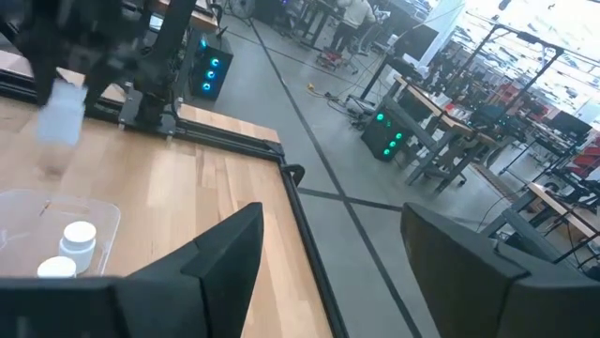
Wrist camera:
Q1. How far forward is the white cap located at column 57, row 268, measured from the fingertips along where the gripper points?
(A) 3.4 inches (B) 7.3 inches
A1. B

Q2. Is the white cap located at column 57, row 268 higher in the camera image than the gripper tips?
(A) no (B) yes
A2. A

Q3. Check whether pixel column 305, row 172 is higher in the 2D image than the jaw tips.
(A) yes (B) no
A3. A

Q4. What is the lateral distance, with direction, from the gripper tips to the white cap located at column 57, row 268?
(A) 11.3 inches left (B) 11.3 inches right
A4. A

